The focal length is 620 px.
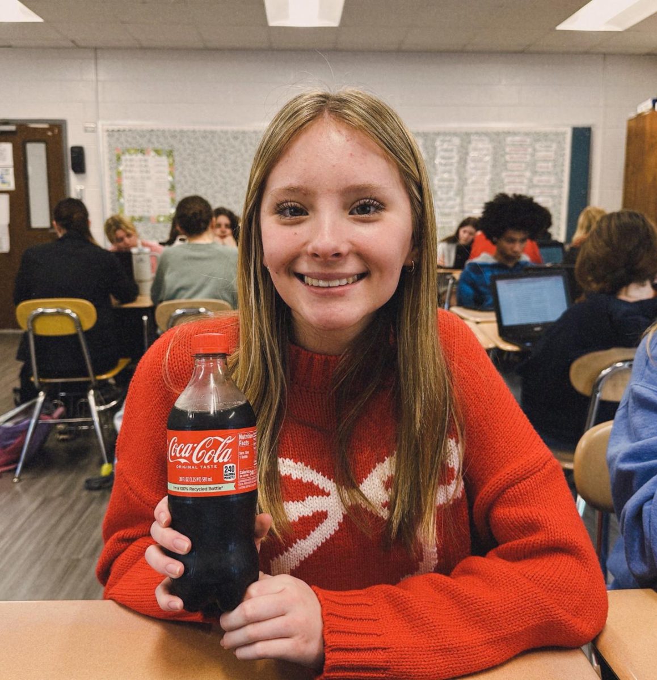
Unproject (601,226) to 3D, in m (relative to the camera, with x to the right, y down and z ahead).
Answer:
(1.06, -0.44, 2.40)

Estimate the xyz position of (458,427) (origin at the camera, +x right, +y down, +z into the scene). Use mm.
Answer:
(199, 134, 947)

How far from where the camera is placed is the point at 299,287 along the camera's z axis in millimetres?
858

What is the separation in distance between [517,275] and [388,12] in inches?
137

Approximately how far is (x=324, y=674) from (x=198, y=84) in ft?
22.9

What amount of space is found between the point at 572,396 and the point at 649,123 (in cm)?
516

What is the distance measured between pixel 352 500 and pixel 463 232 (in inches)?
218

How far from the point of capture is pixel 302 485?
3.01ft

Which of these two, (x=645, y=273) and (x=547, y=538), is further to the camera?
(x=645, y=273)

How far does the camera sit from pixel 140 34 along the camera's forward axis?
6.11 meters

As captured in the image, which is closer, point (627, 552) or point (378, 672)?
point (378, 672)

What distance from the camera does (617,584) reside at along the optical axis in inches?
45.8

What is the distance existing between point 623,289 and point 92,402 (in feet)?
8.50

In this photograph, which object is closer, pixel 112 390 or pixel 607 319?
pixel 607 319

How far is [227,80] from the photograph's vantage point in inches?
265

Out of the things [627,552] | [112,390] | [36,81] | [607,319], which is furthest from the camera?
[36,81]

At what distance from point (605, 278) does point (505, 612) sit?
6.28 feet

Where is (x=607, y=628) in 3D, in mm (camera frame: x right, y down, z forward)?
(346, 358, 764)

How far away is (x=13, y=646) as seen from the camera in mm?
708

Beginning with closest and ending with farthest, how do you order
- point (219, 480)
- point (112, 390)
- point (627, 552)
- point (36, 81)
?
point (219, 480)
point (627, 552)
point (112, 390)
point (36, 81)

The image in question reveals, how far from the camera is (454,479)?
3.12 feet

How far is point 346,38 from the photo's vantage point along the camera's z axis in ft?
20.6

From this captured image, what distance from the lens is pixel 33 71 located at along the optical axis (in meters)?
6.70
